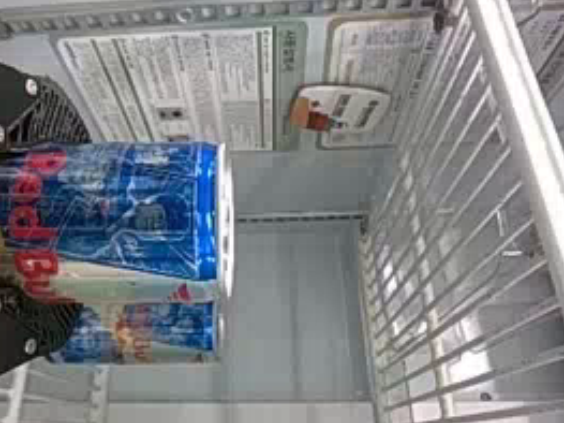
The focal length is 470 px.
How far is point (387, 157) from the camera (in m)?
0.405
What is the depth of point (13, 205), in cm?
14.5
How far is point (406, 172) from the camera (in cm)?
35.1
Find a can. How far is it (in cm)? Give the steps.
Pixel: (91, 224)
Edges: (39, 147), (39, 299)
Apparent span = 299 - 147 = 152 px
True span ≈ 5.0 cm
Depth = focal length · true span / apparent span = 470 · 5.0 / 152 = 15.5 cm
